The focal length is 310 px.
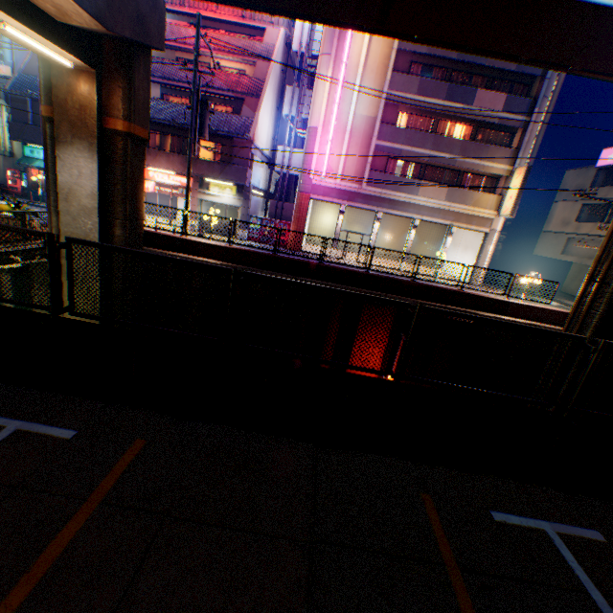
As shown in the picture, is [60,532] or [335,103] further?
[335,103]

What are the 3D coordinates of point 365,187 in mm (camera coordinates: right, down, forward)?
(4423, -8955, 23016)

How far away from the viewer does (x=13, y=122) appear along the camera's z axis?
22469mm

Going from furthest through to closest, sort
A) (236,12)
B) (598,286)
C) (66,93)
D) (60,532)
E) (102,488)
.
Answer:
(236,12) → (598,286) → (66,93) → (102,488) → (60,532)

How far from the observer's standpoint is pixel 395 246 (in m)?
31.6

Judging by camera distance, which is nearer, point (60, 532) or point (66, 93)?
point (60, 532)

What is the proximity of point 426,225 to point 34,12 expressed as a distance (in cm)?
2987

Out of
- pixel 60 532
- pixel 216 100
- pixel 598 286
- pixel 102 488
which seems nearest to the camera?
pixel 60 532

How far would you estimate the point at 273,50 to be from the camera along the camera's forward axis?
2433 cm

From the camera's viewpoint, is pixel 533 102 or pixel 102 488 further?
pixel 533 102

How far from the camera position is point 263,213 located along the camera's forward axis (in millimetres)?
31266

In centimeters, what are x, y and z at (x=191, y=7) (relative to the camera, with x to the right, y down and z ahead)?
(-966, -2504, 2564)

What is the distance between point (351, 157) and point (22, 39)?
1832 cm

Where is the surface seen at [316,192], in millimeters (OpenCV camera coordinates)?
(772, -8708, 23516)

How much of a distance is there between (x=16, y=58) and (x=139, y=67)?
23.6 metres

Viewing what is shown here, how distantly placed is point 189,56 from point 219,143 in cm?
889

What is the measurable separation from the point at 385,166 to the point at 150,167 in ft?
58.3

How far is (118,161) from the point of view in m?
11.3

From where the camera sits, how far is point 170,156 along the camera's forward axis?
22.5m

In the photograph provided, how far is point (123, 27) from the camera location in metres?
9.03

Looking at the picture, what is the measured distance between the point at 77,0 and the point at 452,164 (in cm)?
2212

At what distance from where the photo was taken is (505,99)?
68.6 ft

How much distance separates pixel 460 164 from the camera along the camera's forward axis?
72.9 ft
